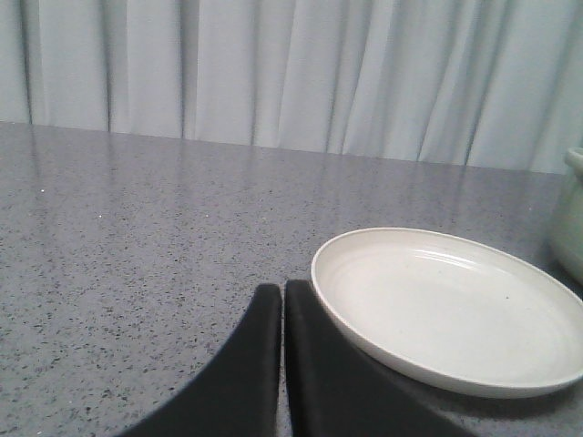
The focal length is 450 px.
For a grab at the centre of this view, which way would the grab be too far relative to the cream plate near (458,314), left or right? Return JSON.

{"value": "left"}

Mirror this picture across its vertical midline: is the cream plate near (458,314) now left or right of centre? Return JSON.

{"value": "left"}

